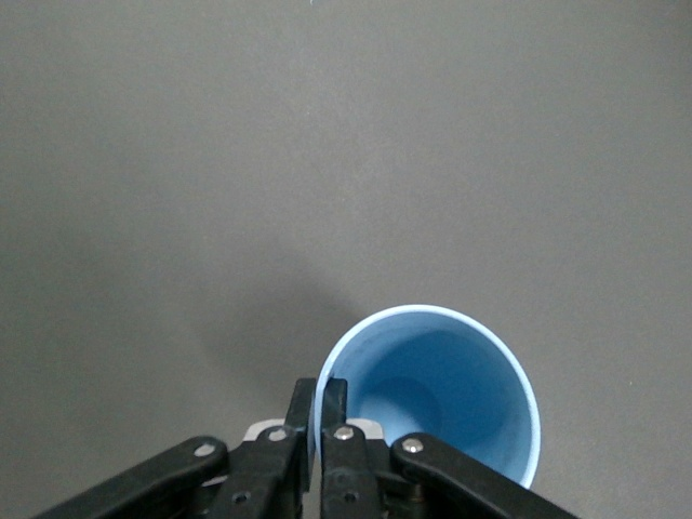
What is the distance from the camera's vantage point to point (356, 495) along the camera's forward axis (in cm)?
8.8

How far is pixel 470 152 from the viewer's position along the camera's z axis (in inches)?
11.26

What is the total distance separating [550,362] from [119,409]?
0.26 meters

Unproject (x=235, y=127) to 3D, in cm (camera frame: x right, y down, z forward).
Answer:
(-7.6, -9.2, 28.0)

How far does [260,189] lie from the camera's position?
0.27m

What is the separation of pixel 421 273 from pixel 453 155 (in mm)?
86

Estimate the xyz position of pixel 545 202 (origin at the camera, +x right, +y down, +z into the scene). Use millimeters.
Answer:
(132, -41, 281)

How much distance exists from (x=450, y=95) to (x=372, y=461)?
0.26 metres

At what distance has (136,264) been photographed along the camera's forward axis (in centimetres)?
25.6

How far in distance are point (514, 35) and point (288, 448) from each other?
1.070 feet

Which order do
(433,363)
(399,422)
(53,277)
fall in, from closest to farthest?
(433,363) < (399,422) < (53,277)

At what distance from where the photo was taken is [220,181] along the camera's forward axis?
27.1 cm

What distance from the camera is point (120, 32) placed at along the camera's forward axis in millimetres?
289

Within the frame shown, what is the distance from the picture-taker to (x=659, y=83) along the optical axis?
1.007 feet

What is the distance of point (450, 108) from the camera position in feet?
0.96

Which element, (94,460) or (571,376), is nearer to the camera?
(94,460)

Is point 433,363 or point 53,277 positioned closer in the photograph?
point 433,363

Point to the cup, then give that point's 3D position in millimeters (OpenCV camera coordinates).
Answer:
(454, 395), at (49, 61, 195)
